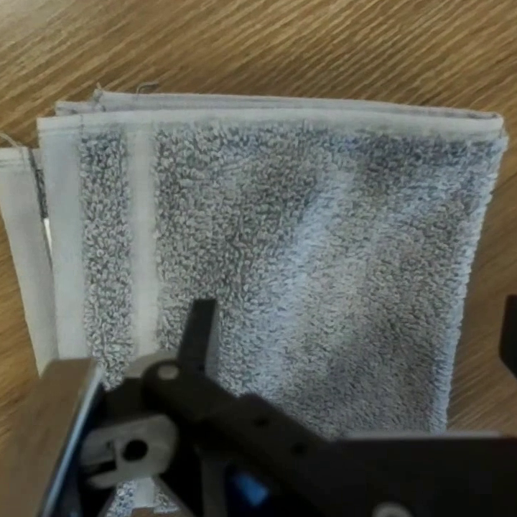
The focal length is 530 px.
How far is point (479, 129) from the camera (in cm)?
17.7
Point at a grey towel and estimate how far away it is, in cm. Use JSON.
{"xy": [274, 238], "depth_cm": 20.1}
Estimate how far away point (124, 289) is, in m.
0.208
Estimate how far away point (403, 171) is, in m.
0.187
